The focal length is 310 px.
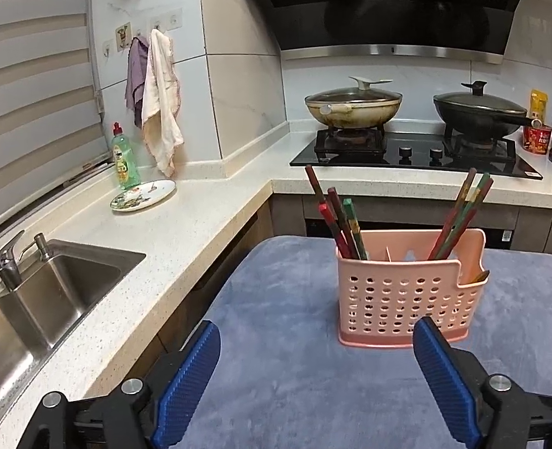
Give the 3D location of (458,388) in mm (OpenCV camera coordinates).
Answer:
(49, 45, 65)

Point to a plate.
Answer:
[143, 195]

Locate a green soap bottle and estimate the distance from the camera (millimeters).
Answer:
(124, 157), 917 millimeters

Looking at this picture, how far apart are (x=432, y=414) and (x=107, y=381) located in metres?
0.400

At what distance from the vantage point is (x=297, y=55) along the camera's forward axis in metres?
1.134

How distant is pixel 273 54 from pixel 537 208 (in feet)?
3.575

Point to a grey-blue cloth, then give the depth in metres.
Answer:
[314, 440], 0.273 metres

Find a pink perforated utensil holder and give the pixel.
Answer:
[407,301]

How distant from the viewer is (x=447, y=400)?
71 millimetres

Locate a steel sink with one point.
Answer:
[11,329]

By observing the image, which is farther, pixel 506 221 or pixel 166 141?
pixel 166 141

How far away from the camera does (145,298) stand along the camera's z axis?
0.440 meters

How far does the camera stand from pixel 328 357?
1.225 ft

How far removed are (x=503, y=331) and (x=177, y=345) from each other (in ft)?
1.722

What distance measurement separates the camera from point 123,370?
0.354 meters

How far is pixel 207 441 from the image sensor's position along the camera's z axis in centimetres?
28.4

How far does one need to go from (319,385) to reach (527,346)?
303mm

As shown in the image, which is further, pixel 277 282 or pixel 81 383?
pixel 277 282

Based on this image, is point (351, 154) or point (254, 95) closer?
point (351, 154)

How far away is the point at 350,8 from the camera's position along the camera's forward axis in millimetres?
880

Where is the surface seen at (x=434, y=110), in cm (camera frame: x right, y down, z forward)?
(63.2, -47.5, 109.1)

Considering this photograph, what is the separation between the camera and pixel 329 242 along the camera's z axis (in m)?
0.619
